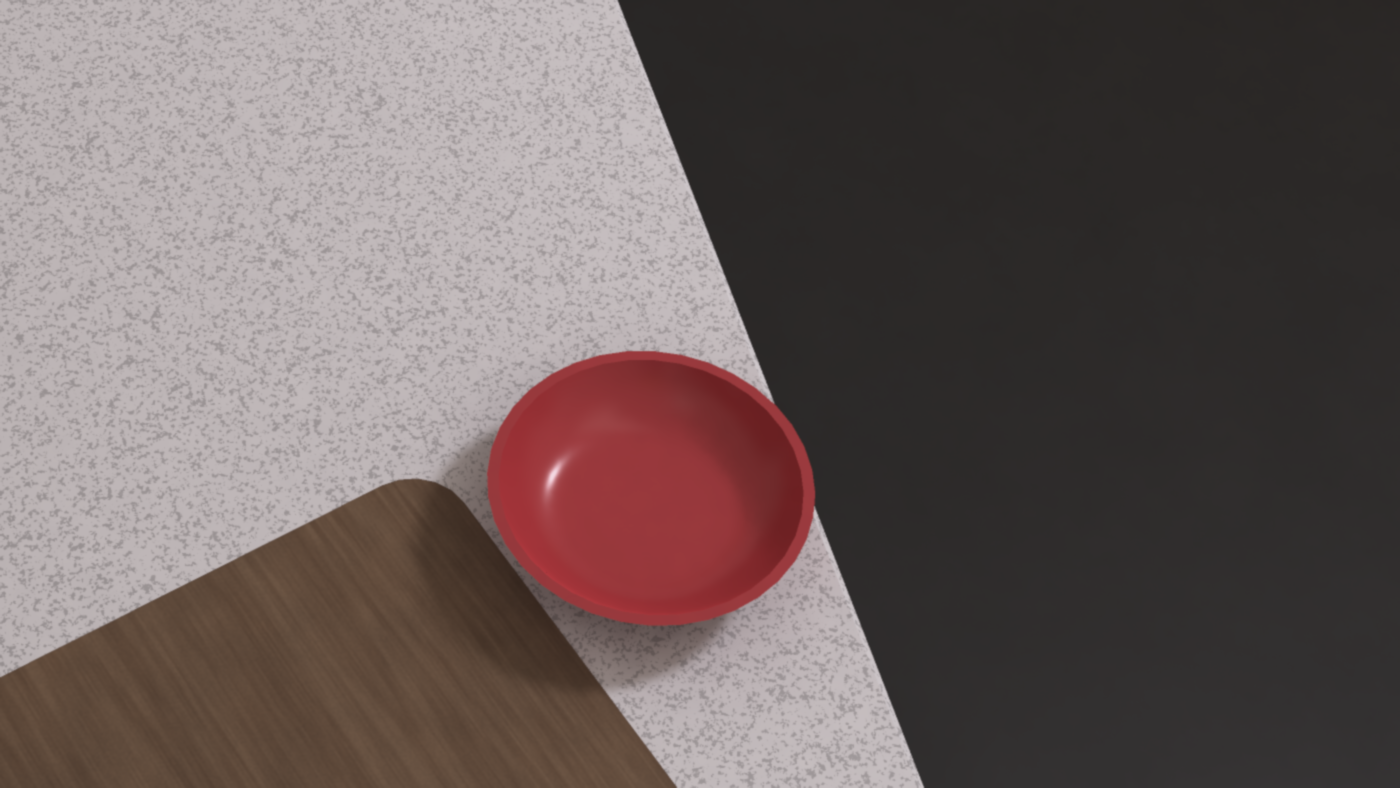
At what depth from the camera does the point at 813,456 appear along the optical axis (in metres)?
1.483

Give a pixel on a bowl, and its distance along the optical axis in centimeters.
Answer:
(651, 488), 66.2 centimeters

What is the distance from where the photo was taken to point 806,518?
0.645m

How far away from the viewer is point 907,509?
146.8 cm

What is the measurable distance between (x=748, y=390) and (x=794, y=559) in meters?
0.053

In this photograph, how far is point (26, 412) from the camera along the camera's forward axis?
2.164ft

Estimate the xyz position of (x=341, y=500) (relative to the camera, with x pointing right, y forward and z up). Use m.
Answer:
(-0.093, 0.655, -0.028)

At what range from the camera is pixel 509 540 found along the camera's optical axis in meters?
0.631

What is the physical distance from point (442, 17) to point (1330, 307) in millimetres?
964

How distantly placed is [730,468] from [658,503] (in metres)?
0.022

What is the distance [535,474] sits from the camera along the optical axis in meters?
0.656

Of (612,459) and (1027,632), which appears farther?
(1027,632)

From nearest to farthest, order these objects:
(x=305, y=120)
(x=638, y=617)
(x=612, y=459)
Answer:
(x=638, y=617)
(x=612, y=459)
(x=305, y=120)

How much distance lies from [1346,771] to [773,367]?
0.405 metres

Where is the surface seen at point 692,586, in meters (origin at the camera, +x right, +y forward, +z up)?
(-0.002, 0.646, -0.049)

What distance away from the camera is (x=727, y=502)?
2.173ft

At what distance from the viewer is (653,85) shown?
1.641m

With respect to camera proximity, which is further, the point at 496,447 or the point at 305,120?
the point at 305,120
